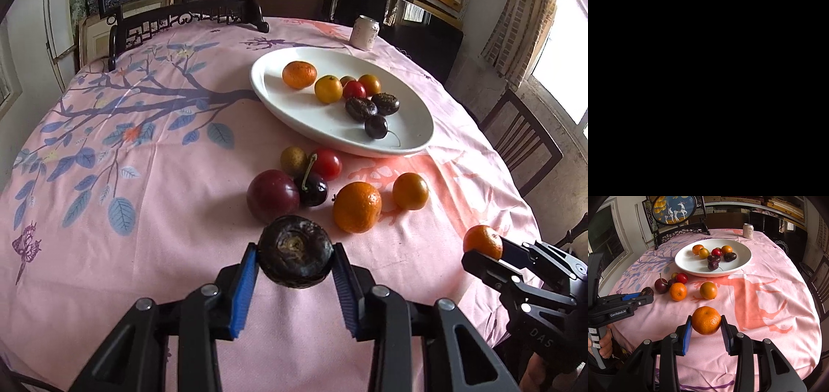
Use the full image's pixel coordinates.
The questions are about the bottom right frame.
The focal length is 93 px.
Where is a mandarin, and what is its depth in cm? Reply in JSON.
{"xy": [706, 320], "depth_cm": 10.3}
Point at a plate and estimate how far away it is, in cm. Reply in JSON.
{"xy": [686, 263], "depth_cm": 28.8}
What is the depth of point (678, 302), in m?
0.206
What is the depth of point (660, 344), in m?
0.066
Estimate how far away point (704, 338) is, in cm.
14.5
